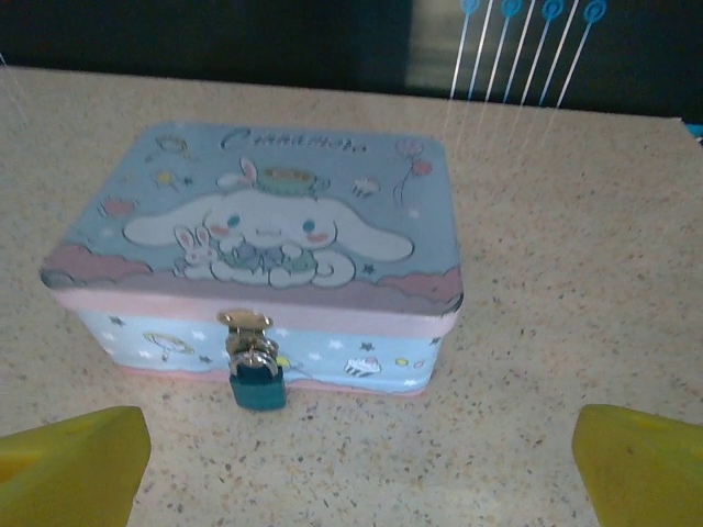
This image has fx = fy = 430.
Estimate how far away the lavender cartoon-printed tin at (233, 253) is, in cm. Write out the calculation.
Real span ≈ 17.2 cm
Edge pixels: (60, 243), (459, 267)
Span in the image = sqrt((459 - 60)^2 + (267 - 243)^2) = 400 px
Distance from the camera = focal length * real span / span in the image = 430 * 17.2 / 400 = 18.5 cm
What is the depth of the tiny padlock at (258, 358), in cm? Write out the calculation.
Real span ≈ 2.1 cm
Edge pixels: (230, 364), (277, 355)
Span in the image = sqrt((277 - 230)^2 + (364 - 355)^2) = 48 px
Distance from the camera = focal length * real span / span in the image = 430 * 2.1 / 48 = 18.8 cm
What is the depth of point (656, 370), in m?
0.24
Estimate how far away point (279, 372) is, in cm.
20.1
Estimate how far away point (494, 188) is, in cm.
34.2
